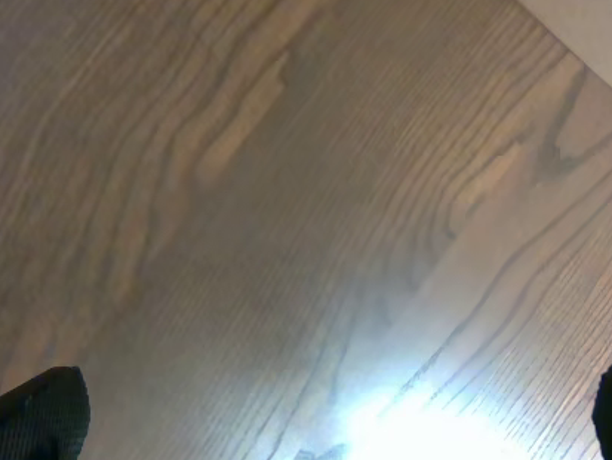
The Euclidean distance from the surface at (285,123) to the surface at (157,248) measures 13 centimeters.
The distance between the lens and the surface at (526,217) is 39 centimeters.
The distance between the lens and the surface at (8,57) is 36 centimeters.
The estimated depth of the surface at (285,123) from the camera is 37 centimeters.
